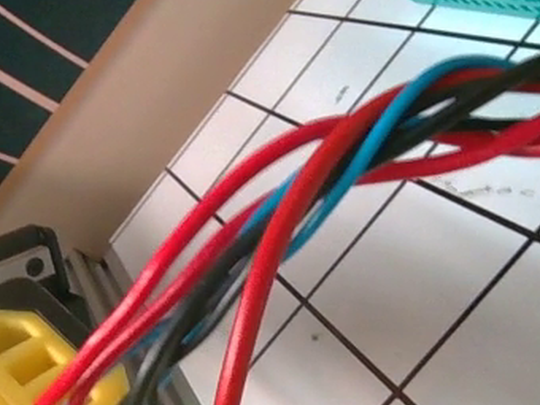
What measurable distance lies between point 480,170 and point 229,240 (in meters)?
0.304

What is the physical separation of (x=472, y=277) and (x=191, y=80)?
0.469m

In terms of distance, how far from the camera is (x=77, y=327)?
0.138m

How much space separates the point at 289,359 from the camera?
37.6 cm

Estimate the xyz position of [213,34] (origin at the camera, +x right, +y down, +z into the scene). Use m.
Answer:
(-0.064, -0.184, 0.714)

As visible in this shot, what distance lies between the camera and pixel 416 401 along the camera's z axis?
302 millimetres

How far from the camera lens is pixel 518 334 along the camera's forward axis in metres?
0.290

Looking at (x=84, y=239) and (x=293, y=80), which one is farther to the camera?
(x=84, y=239)

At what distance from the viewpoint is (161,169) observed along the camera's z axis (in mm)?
732

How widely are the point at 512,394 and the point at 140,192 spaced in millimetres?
532

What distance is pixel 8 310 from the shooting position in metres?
0.139

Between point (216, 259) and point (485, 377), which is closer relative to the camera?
point (216, 259)

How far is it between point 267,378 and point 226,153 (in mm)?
260

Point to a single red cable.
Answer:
(237, 401)

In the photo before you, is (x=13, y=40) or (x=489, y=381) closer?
(x=489, y=381)

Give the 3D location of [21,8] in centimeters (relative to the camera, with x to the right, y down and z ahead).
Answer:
(-24.7, -19.2, 62.3)

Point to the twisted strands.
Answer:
(458,129)

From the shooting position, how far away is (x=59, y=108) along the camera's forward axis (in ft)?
2.180

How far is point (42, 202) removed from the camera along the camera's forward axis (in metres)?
0.684
